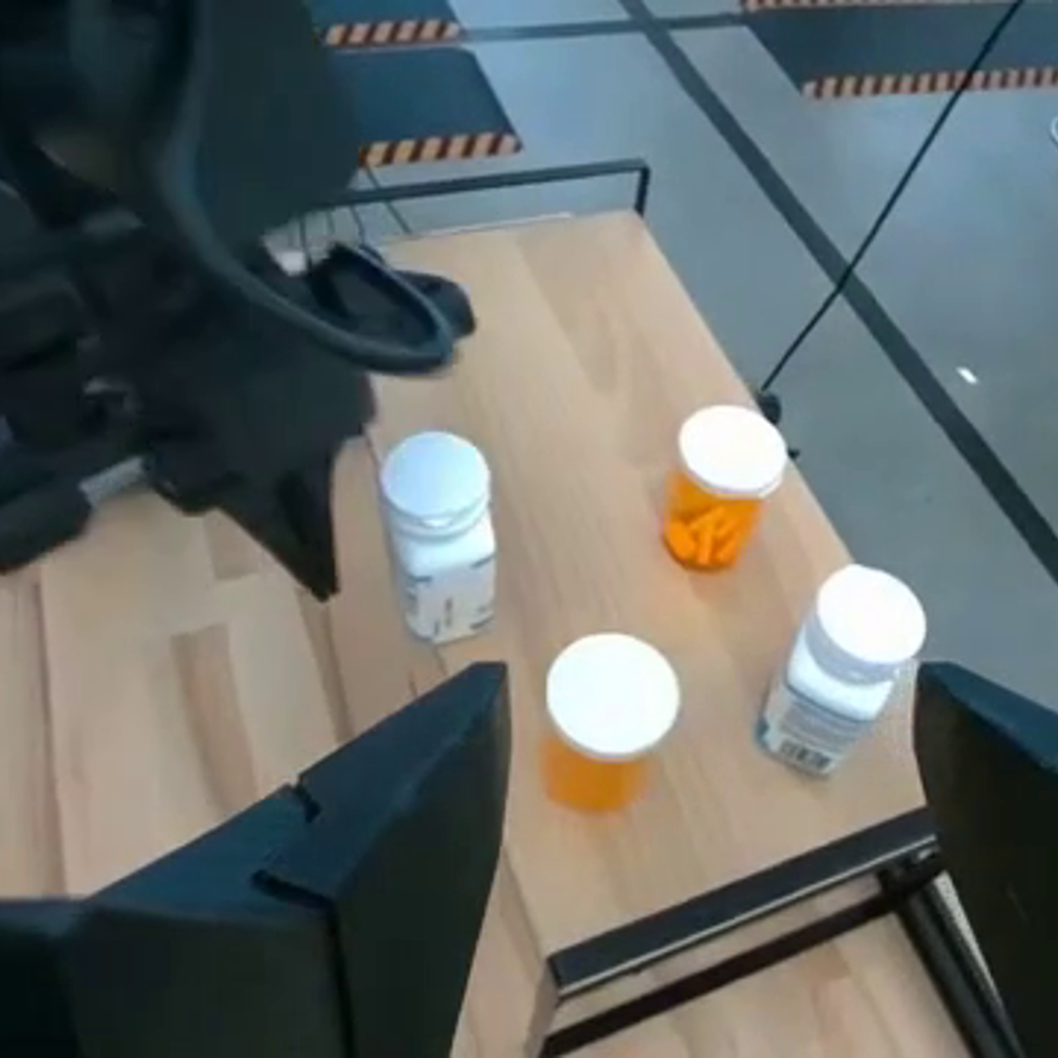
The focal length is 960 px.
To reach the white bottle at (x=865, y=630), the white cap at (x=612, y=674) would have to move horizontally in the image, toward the right.
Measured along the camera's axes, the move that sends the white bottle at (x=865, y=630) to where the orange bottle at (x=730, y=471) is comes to 4.1 cm left, 5.8 cm up and 5.8 cm forward.
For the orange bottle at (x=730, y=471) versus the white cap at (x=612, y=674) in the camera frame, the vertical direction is up.
